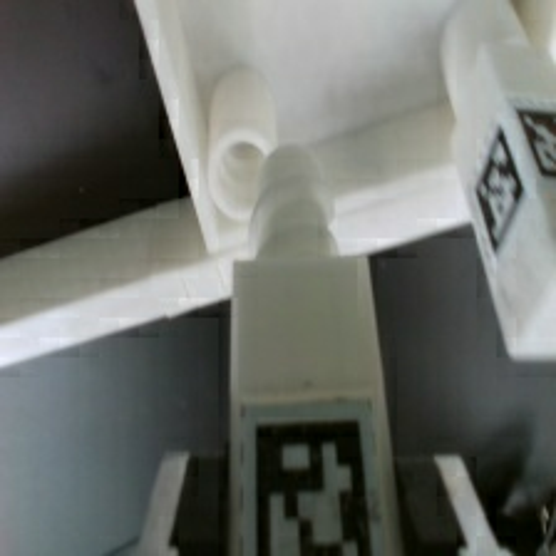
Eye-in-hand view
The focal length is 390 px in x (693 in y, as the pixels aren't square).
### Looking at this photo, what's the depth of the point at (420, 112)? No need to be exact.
20 centimeters.

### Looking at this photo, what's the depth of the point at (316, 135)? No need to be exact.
21 centimeters.

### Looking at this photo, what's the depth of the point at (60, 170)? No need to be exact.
21 centimeters.

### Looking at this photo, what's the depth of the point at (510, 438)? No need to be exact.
42 centimeters.

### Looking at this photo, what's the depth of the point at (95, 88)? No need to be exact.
19 centimeters.

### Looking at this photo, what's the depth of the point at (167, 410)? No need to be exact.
34 centimeters.

